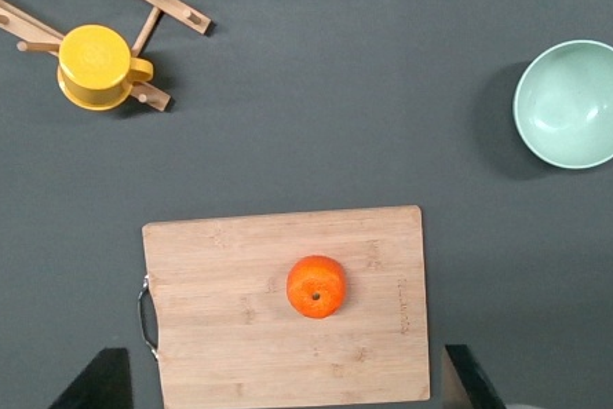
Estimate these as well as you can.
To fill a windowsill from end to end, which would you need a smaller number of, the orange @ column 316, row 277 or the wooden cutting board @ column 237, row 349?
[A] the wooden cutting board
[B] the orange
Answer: [A] the wooden cutting board
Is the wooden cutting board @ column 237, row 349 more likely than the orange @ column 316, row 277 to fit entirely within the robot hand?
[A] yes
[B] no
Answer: [B] no
